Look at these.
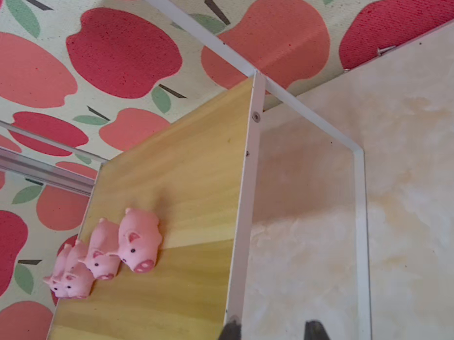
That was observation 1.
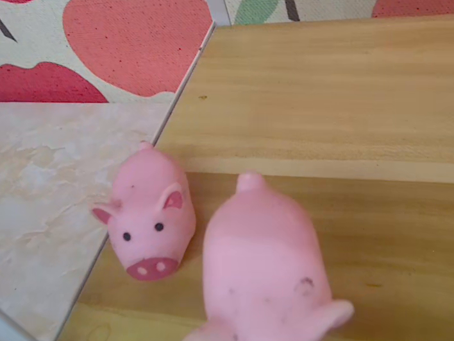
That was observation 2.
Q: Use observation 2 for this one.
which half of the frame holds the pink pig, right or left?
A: left
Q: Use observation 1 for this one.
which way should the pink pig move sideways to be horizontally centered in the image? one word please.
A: right
